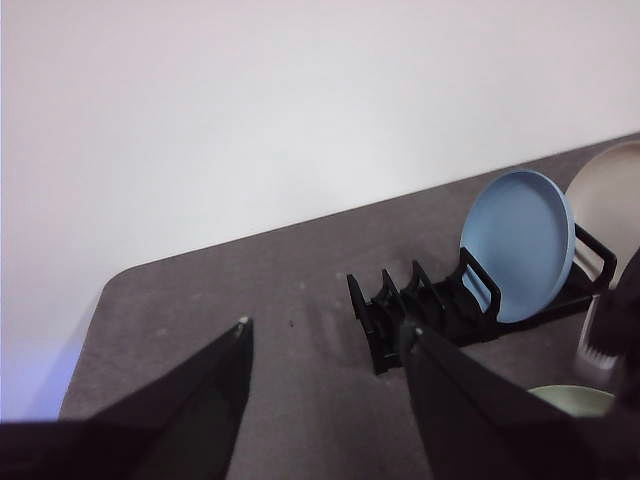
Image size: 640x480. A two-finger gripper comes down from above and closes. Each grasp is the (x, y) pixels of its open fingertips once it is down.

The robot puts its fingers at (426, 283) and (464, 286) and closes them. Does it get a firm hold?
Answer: No

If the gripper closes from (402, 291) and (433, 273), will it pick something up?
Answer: Yes

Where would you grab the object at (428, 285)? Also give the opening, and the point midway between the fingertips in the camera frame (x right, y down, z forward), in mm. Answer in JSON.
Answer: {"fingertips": [[410, 292], [433, 280]], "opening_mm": 39, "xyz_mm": [133, 65, 642]}

